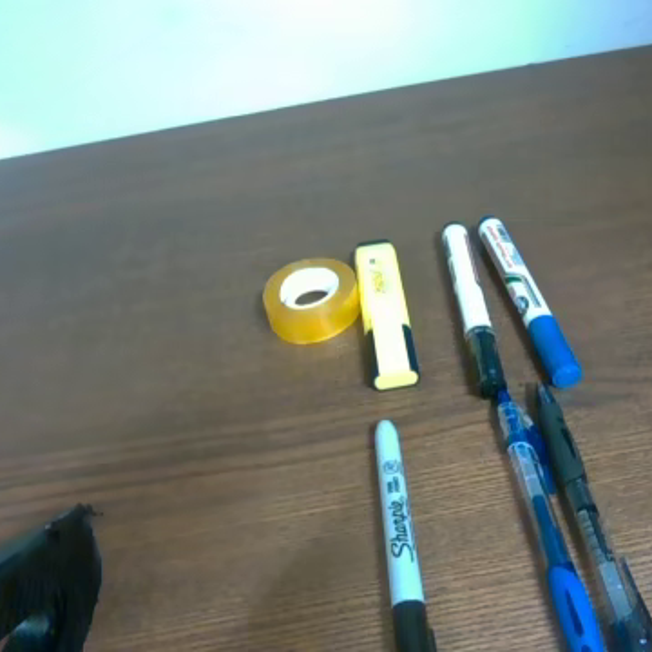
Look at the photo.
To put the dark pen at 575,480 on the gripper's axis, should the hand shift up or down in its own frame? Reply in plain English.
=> In gripper coordinates, pointing straight at the dark pen at 575,480 requires the gripper to move down.
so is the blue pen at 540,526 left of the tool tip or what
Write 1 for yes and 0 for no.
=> 0
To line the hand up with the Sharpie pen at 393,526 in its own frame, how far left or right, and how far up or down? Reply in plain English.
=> The sideways and vertical offset from the gripper's axis to the Sharpie pen at 393,526 is 0.2 cm right and 10.1 cm down.
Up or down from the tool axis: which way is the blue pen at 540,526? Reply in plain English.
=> In gripper coordinates, the vertical direction toward the blue pen at 540,526 is down.
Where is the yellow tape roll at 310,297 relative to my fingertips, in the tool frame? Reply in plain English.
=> Move 4.7 cm left, 5.8 cm down and 24.8 cm forward.
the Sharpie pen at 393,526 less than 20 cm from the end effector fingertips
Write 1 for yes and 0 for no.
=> 1
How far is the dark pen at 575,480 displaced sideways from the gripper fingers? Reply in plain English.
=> I'd say 7.7 cm right.
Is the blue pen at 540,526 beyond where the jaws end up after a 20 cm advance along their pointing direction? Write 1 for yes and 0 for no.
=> 0
